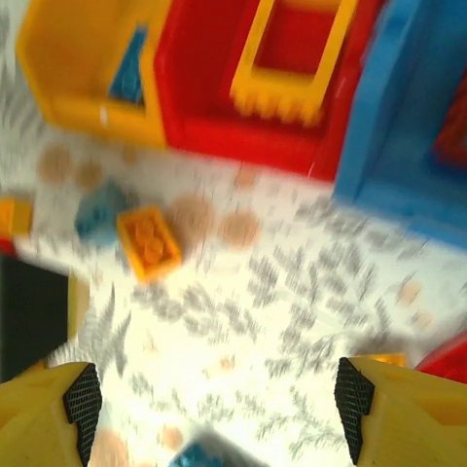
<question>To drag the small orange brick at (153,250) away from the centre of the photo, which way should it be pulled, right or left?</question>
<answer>left</answer>
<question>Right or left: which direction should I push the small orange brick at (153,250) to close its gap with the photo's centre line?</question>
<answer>right</answer>
